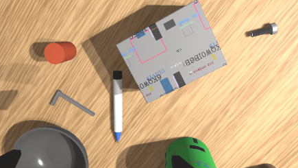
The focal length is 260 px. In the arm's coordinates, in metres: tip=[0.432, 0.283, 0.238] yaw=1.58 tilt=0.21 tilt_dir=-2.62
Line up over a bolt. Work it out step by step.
Bolt: pixel (266, 30)
Going straight down, the gripper lands at: (135, 76)
Error right in the picture ≈ 0.178 m
Error up in the picture ≈ 0.076 m
Picture right, in the arm's axes = (cos(yaw), sin(yaw)) = (cos(1.58), sin(1.58)) = (-0.009, 1.000)
Picture up, in the arm's axes = (-sin(yaw), cos(yaw)) = (-1.000, -0.009)
Move = error right × picture right + error up × picture up = 0.178 × (-0.009, 1.000) + 0.076 × (-1.000, -0.009) = (-0.078, 0.177) m
Goal = tip + move = (0.432, 0.283) + (-0.078, 0.177) = (0.354, 0.460) m
Length of the move = √((-0.078)² + 0.177²) = 0.193 m
Lined up already (within 0.02 m)? 0.193 ≥ 0.02, so no
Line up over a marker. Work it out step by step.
Marker: pixel (117, 104)
Going straight down, the gripper lands at: (135, 76)
Error right in the picture ≈ -0.025 m
Error up in the picture ≈ -0.042 m
Picture right, in the arm's axes = (cos(yaw), sin(yaw)) = (cos(1.58), sin(1.58)) = (-0.009, 1.000)
Picture up, in the arm's axes = (-sin(yaw), cos(yaw)) = (-1.000, -0.009)
Move = error right × picture right + error up × picture up = -0.025 × (-0.009, 1.000) + (-0.042) × (-1.000, -0.009) = (0.042, -0.025) m
Goal = tip + move = (0.432, 0.283) + (0.042, -0.025) = (0.474, 0.258) m
Length of the move = √(0.042² + (-0.025)²) = 0.049 m
Lined up already (within 0.02 m)? 0.049 ≥ 0.02, so no
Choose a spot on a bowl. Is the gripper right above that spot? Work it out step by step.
Bowl: pixel (49, 155)
Going straight down, the gripper lands at: (135, 76)
Error right in the picture ≈ -0.142 m
Error up in the picture ≈ -0.145 m
Picture right, in the arm's axes = (cos(yaw), sin(yaw)) = (cos(1.58), sin(1.58)) = (-0.009, 1.000)
Picture up, in the arm's axes = (-sin(yaw), cos(yaw)) = (-1.000, -0.009)
Move = error right × picture right + error up × picture up = -0.142 × (-0.009, 1.000) + (-0.145) × (-1.000, -0.009) = (0.146, -0.141) m
Goal = tip + move = (0.432, 0.283) + (0.146, -0.141) = (0.578, 0.142) m
Length of the move = √(0.146² + (-0.141)²) = 0.203 m
Lined up (within 0.02 m)? 0.203 ≥ 0.02, so no
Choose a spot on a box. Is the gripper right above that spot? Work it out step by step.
Box: pixel (172, 52)
Going straight down, the gripper lands at: (135, 76)
Error right in the picture ≈ 0.047 m
Error up in the picture ≈ 0.046 m
Picture right, in the arm's axes = (cos(yaw), sin(yaw)) = (cos(1.58), sin(1.58)) = (-0.009, 1.000)
Picture up, in the arm's axes = (-sin(yaw), cos(yaw)) = (-1.000, -0.009)
Move = error right × picture right + error up × picture up = 0.047 × (-0.009, 1.000) + 0.046 × (-1.000, -0.009) = (-0.046, 0.047) m
Goal = tip + move = (0.432, 0.283) + (-0.046, 0.047) = (0.386, 0.330) m
Length of the move = √((-0.046)² + 0.047²) = 0.066 m
Lined up (within 0.02 m)? 0.066 ≥ 0.02, so no
